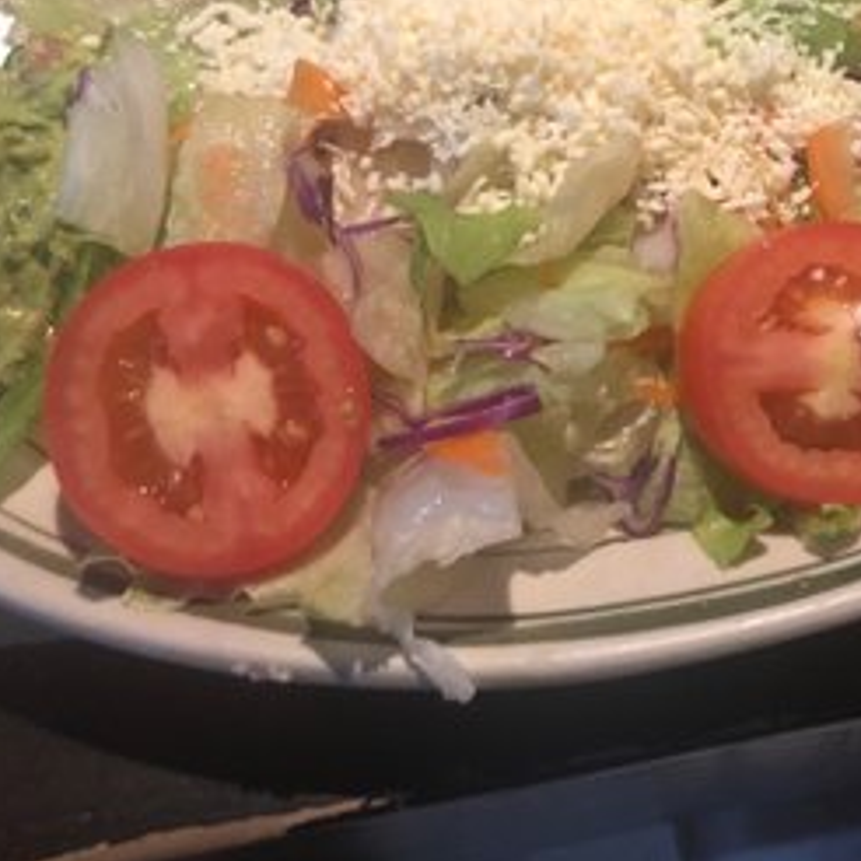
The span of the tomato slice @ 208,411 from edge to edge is 6.1 cm.
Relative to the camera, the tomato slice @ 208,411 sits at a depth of 45.7 cm.
